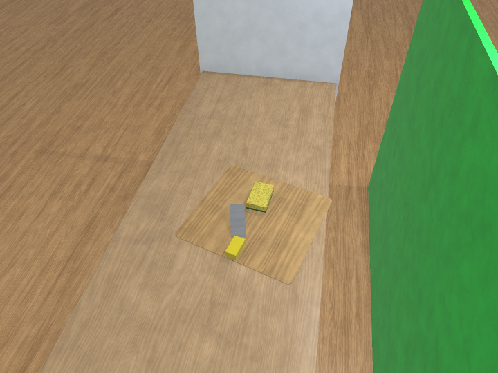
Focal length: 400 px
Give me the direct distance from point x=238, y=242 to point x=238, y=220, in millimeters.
approx. 85 millimeters
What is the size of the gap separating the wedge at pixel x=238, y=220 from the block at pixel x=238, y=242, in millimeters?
approx. 8 millimeters
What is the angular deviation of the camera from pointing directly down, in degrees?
approx. 45°
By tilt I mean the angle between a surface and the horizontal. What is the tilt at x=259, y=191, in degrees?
approx. 0°
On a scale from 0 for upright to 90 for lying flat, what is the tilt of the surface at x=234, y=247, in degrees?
approx. 90°
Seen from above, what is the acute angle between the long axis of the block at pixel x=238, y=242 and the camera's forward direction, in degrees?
approx. 25°
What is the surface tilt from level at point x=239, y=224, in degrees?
approx. 18°
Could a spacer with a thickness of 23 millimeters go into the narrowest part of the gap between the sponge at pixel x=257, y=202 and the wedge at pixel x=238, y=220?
no
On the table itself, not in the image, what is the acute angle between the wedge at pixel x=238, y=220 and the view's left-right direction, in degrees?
approx. 87°
